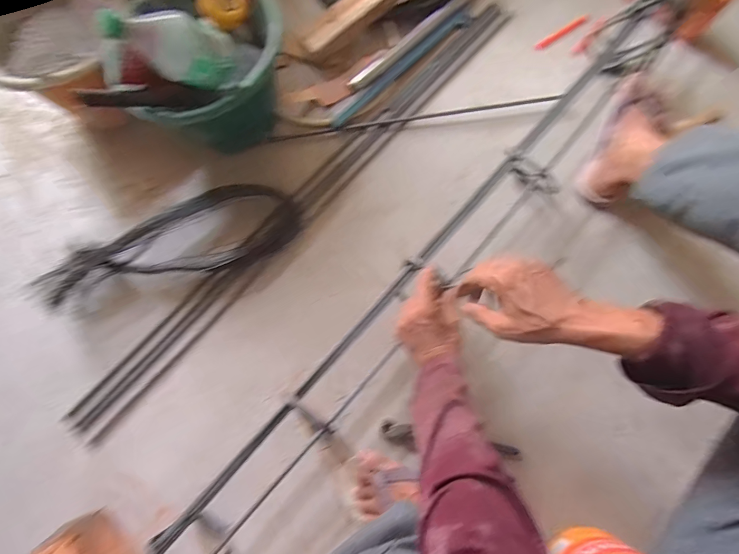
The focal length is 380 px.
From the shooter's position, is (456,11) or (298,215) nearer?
(298,215)

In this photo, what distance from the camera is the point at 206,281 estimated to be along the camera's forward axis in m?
0.663

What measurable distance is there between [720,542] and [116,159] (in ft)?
3.386

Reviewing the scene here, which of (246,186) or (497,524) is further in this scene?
(246,186)

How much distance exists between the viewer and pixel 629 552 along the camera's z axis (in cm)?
49.4

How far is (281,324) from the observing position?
26.23 inches

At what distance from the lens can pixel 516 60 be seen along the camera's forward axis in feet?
2.682

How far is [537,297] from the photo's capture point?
38.7 cm

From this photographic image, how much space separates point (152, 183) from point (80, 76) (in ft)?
0.619

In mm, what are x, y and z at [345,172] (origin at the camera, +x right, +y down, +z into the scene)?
(-48, -195, 730)

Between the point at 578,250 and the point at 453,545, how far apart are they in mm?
583

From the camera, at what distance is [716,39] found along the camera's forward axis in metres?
0.824

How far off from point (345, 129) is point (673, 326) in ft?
2.034

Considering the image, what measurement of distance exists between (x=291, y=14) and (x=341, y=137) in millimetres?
323

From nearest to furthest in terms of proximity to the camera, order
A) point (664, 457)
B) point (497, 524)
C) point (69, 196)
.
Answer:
1. point (497, 524)
2. point (664, 457)
3. point (69, 196)

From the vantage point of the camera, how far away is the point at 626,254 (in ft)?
2.276

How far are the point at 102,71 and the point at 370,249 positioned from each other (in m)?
0.510

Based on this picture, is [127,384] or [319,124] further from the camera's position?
[319,124]

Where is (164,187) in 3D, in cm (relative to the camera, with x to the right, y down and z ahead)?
(-38.9, -16.7, 71.2)

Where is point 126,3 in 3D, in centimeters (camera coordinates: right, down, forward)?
(-39.2, -43.9, 62.0)

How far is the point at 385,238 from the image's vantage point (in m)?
0.706

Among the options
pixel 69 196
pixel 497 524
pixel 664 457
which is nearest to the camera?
pixel 497 524

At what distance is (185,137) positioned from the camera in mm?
762
